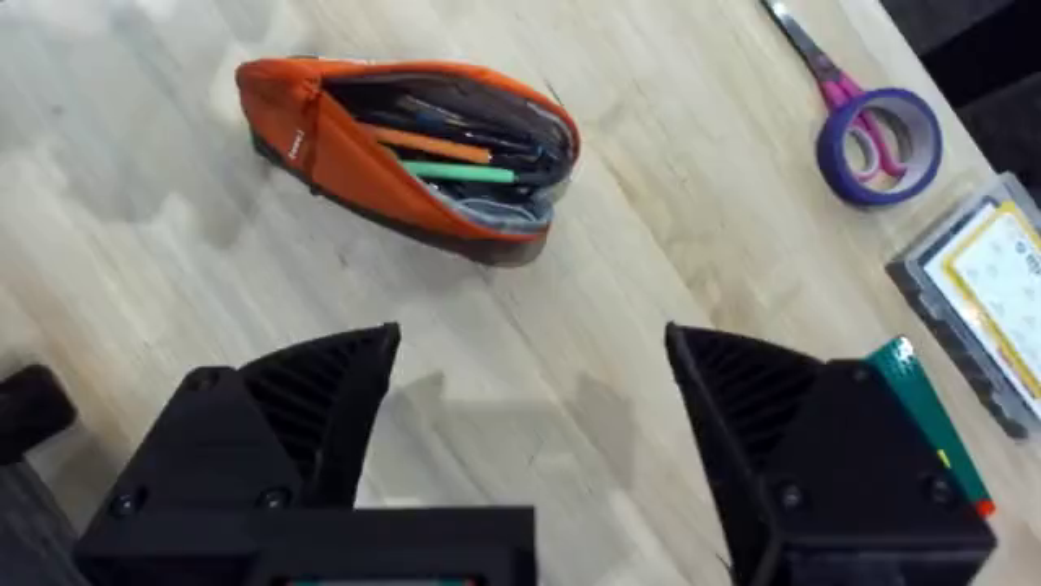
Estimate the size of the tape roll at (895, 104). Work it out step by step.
Actual span ~ 10.3 cm
Edges: (824, 176), (938, 120)
Span in pixels = sqrt((938 - 824)**2 + (176 - 120)**2) = 127 px
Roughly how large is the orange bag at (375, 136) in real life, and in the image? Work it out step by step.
Actual span ~ 22.3 cm
Edges: (246, 115), (570, 169)
Span in pixels = sqrt((570 - 246)**2 + (169 - 115)**2) = 328 px
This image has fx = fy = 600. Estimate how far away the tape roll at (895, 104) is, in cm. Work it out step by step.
Depth = focal length * actual span / span in pixels = 600 * 10.3 / 127 = 48.7 cm
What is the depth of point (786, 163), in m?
0.513
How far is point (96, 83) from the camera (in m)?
0.423
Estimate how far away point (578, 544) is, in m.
0.447
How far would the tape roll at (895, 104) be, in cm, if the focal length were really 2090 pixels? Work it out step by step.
Depth = focal length * actual span / span in pixels = 2090 * 10.3 / 127 = 169.5 cm
